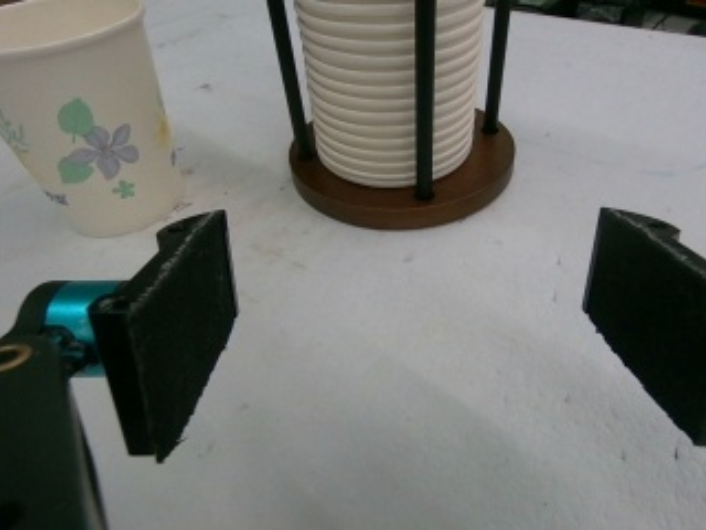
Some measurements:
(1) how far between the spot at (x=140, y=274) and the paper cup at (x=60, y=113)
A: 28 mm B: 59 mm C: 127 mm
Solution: C
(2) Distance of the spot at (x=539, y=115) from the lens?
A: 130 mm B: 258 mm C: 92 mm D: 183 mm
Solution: B
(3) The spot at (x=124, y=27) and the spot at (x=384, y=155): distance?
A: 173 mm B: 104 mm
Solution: B
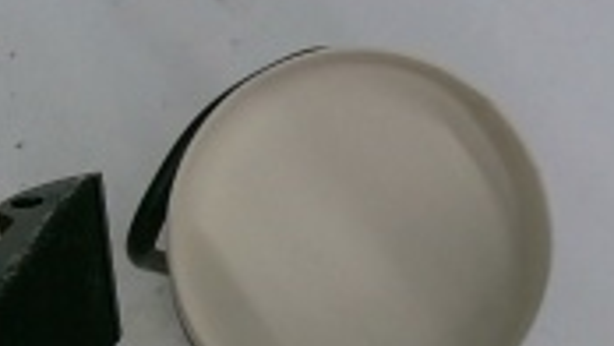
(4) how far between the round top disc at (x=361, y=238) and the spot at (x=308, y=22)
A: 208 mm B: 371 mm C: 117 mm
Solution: A
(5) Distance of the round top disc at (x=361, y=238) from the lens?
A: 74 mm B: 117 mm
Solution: B
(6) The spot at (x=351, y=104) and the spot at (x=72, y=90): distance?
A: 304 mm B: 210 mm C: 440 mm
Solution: B
